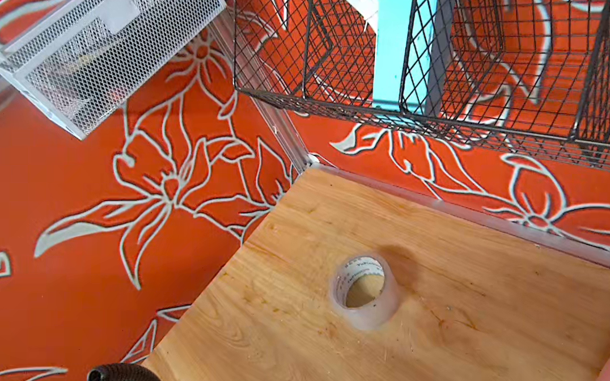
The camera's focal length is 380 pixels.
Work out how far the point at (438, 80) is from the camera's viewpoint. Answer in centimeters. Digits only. 28.4
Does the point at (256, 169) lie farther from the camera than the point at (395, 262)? yes
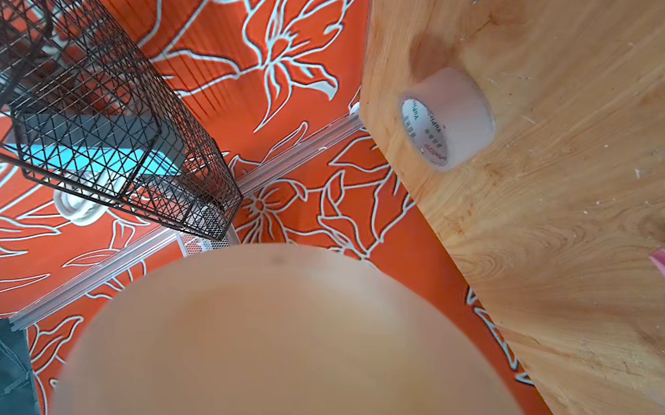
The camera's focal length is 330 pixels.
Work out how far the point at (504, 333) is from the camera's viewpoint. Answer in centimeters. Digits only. 62.7
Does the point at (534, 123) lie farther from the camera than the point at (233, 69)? no
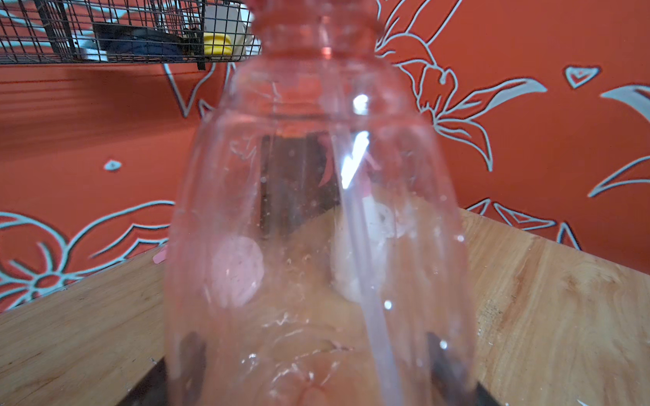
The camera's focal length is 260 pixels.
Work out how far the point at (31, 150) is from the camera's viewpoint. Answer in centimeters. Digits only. 30.7
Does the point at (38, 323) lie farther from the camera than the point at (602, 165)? no
